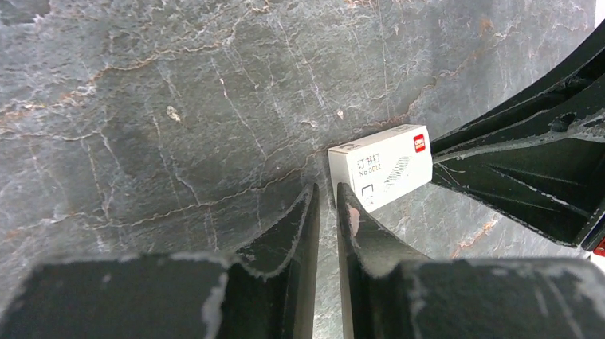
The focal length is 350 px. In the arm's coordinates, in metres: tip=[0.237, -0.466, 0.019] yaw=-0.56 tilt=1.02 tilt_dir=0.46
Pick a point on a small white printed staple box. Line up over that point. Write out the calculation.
Small white printed staple box: pixel (383, 165)
Where the gripper would land: (316, 189)
Gap right in the picture ≈ 0.025 m
Gap up in the picture ≈ 0.011 m
Picture right, in the arm's axes = (cos(yaw), sin(yaw)) = (cos(-0.56), sin(-0.56)) = (0.847, -0.531)
Picture up, in the arm's axes = (-sin(yaw), cos(yaw)) = (0.531, 0.847)
Move = gap right · picture right + gap up · picture up = 0.025 · (0.847, -0.531) + 0.011 · (0.531, 0.847) = (0.027, -0.004) m
Target = tip + move = (0.237, -0.466) + (0.027, -0.004) = (0.264, -0.470) m
Length of the move = √(0.027² + (-0.004)²) = 0.027 m
Already lined up (within 0.02 m)? 0.027 ≥ 0.02, so no
